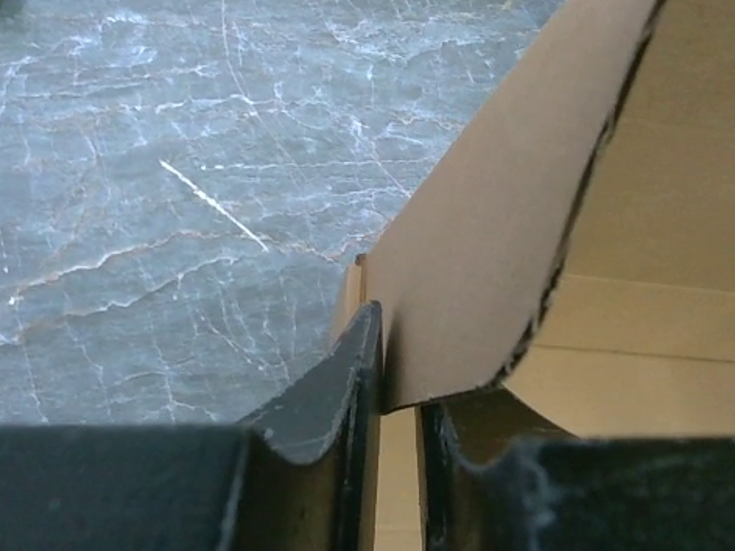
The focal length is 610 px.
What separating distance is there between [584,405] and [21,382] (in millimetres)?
228

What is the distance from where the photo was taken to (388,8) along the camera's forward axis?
0.371 meters

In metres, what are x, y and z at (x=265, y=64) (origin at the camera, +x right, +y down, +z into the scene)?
(-0.055, -0.115, 0.331)

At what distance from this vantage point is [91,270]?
261 millimetres

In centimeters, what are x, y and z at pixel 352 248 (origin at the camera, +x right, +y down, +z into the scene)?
(-0.7, -1.3, 29.0)

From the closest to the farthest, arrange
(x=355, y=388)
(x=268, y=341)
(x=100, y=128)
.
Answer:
(x=355, y=388) < (x=268, y=341) < (x=100, y=128)

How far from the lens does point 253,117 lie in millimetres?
313

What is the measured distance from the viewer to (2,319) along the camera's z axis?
0.246 metres

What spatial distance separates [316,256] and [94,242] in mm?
95

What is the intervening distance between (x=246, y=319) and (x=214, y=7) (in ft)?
0.624

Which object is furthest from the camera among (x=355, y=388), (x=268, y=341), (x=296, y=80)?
(x=296, y=80)

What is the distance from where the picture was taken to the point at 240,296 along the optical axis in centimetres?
26.9

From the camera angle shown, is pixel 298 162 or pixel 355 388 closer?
pixel 355 388

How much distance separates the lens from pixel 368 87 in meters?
0.338

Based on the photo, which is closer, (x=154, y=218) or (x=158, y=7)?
(x=154, y=218)

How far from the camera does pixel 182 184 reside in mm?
288

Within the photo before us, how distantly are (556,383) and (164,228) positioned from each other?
0.615ft

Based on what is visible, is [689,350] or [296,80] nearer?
[689,350]

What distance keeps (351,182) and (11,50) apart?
0.178 meters

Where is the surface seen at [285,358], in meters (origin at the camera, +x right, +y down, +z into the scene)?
(-0.034, 0.035, 0.261)

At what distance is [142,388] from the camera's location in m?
0.245

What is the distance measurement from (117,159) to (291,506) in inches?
10.75

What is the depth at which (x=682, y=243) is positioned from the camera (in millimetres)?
186
